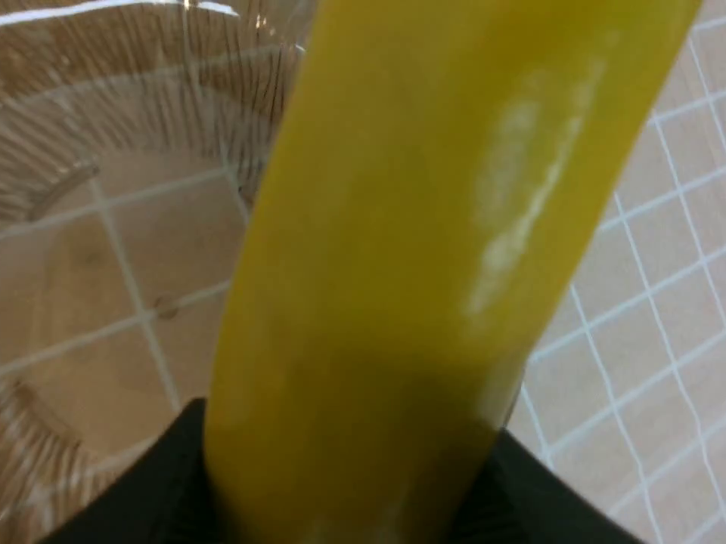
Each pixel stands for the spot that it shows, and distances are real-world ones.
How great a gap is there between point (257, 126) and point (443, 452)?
0.641 ft

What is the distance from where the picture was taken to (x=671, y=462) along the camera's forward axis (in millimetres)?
347

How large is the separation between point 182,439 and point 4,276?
0.144 meters

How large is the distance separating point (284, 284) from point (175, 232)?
165 millimetres

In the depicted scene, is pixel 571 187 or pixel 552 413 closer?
pixel 571 187

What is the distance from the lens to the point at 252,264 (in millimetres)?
91

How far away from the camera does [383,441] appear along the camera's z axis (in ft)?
0.286

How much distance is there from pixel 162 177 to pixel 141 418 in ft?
0.278

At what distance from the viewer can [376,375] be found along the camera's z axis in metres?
0.084

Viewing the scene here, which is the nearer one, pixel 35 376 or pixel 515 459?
pixel 515 459

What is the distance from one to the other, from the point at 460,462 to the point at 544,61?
0.052 m

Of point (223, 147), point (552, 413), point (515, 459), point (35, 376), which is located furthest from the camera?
point (552, 413)

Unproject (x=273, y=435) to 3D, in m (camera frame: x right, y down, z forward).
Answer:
(-0.012, 0.022, 0.089)

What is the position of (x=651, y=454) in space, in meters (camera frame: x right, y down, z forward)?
(0.139, 0.089, 0.341)

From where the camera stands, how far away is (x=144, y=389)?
225mm

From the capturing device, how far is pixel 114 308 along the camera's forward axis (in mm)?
225

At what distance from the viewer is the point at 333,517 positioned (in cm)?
9.2

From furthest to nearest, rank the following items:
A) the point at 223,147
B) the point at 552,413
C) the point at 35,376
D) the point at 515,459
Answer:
the point at 552,413 → the point at 223,147 → the point at 35,376 → the point at 515,459

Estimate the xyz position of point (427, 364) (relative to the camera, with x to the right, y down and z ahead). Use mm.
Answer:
(8, 11, 84)

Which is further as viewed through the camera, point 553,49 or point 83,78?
point 83,78

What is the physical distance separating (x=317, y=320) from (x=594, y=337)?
278 mm

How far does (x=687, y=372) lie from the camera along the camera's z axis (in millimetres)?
363

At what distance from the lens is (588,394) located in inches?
12.86
